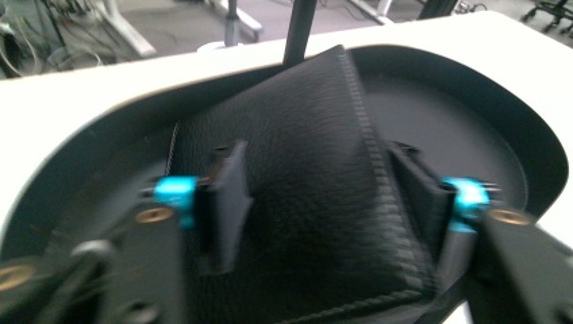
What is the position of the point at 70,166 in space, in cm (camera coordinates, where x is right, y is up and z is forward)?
(-9.2, -0.2, 12.4)

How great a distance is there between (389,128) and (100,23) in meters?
1.652

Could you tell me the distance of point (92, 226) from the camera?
12.7 cm

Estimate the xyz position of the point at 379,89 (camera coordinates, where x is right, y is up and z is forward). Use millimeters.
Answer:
(75, 59, 237)

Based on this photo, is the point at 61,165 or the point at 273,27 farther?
the point at 273,27

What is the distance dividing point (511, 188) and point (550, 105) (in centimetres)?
15.1

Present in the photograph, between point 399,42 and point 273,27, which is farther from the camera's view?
point 273,27

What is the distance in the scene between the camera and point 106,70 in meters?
0.208

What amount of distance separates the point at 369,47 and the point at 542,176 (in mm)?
142

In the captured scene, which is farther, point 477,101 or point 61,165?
point 477,101

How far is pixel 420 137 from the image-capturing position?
0.689 ft

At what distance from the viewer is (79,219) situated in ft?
0.413

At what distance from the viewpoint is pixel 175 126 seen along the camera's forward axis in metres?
0.161

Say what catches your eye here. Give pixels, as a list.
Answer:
- black pouch [304,182]

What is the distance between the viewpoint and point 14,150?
5.88 inches

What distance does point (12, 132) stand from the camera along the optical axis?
0.513 feet

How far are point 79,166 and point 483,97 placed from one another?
10.33 inches

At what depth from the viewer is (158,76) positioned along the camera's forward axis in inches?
8.46
